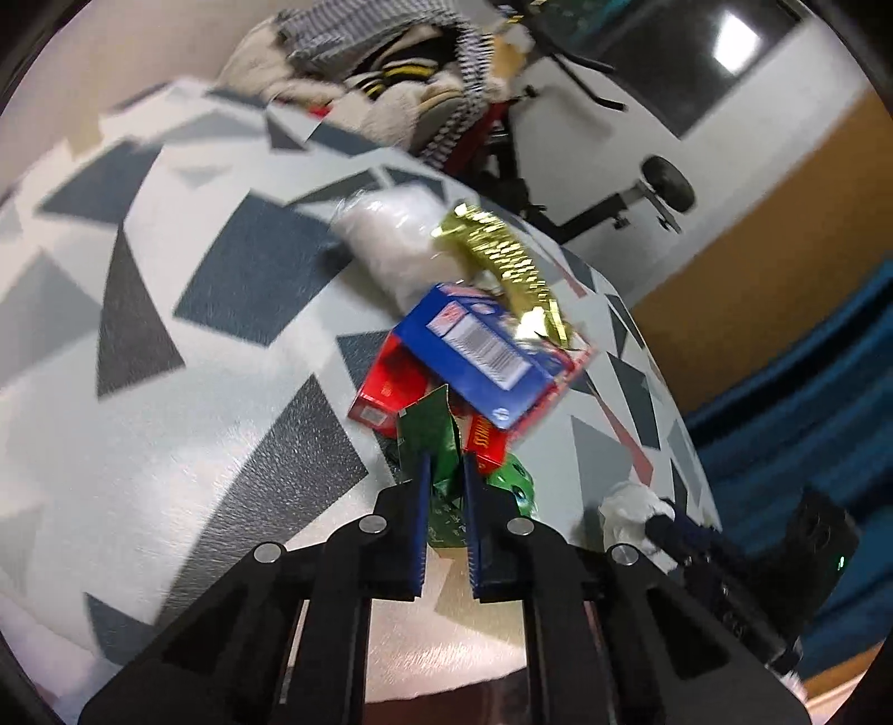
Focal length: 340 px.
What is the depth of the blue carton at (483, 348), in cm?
17.3
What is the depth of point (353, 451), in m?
0.17
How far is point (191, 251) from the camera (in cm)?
17.1
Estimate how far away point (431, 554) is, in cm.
16.4
